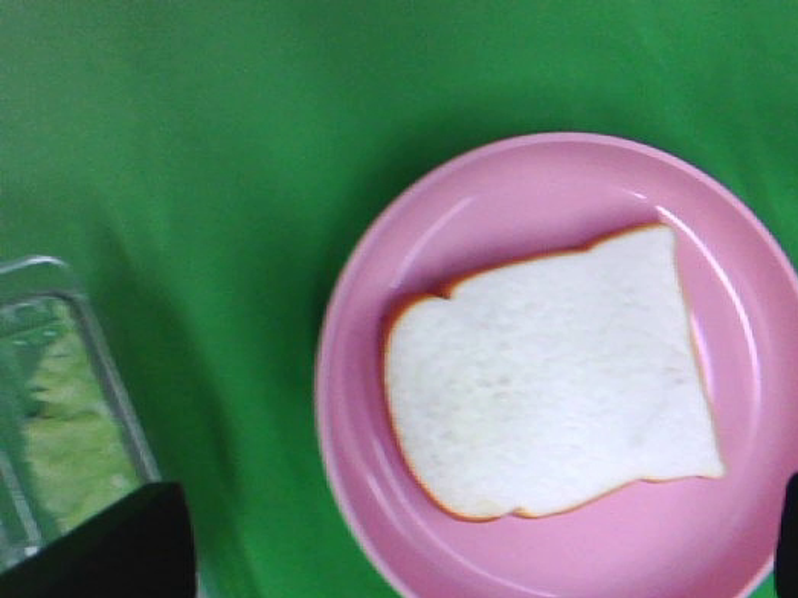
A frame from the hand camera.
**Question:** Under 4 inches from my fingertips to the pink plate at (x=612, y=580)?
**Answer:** no

